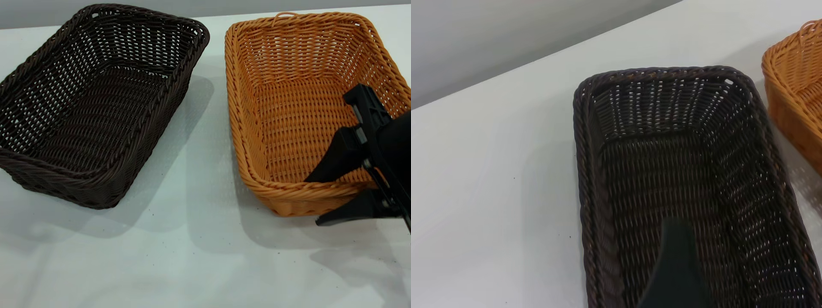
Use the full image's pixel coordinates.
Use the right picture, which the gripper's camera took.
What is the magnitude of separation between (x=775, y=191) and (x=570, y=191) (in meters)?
0.237

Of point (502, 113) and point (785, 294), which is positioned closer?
point (785, 294)

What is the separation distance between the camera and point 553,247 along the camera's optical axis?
1.503 ft

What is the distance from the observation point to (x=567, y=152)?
20.37 inches

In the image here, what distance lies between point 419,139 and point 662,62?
0.359 meters

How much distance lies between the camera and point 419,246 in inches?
17.97

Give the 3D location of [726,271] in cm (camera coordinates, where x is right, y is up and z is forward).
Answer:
(11.6, -12.3, 43.3)

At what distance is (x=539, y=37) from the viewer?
65.0cm

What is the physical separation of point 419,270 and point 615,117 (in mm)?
284

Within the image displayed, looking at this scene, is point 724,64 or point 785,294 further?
point 724,64

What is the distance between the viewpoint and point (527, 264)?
17.67 inches

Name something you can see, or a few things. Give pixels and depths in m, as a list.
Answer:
- black basket (668,161): 0.499 m
- brown basket (797,83): 0.534 m

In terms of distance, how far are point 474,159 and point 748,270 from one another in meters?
0.357

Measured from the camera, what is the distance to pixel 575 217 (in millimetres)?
474

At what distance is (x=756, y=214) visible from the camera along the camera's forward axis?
42.0cm

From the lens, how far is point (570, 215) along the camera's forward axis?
47.6 centimetres

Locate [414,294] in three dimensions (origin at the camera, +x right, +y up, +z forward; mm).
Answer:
(-226, -149, 433)
